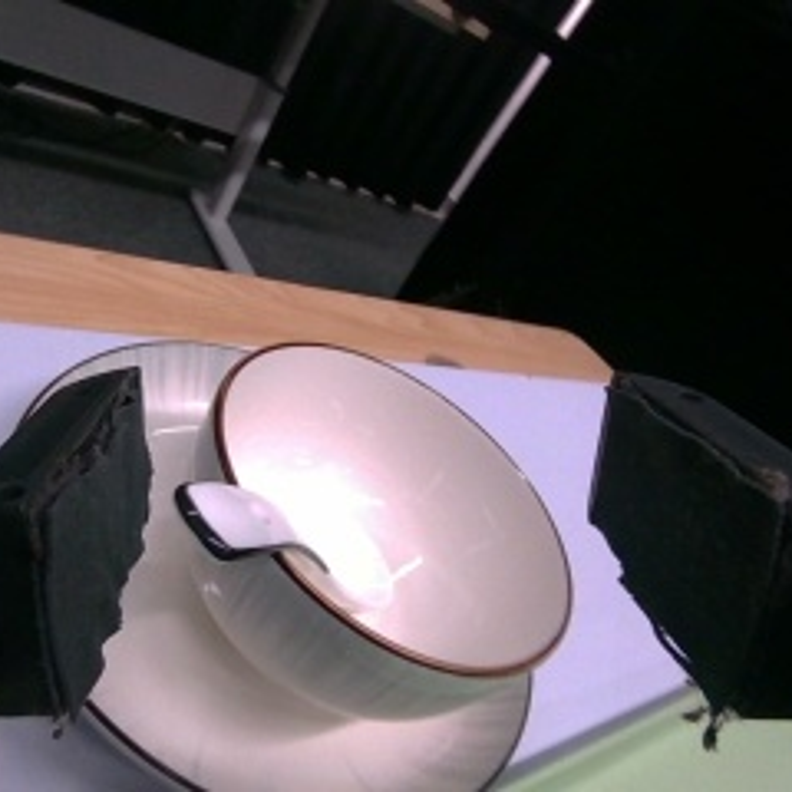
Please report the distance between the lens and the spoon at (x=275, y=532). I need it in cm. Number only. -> 14.8
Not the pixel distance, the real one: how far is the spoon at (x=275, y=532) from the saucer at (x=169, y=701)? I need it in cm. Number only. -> 7.2
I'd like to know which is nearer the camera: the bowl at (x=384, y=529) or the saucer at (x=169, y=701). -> saucer
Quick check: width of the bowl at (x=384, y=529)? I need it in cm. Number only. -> 10.1
